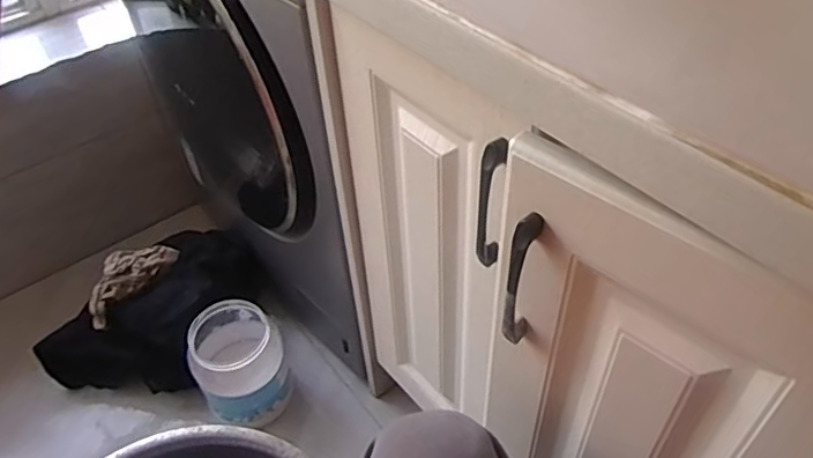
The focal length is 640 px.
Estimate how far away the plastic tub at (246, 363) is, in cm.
102.6
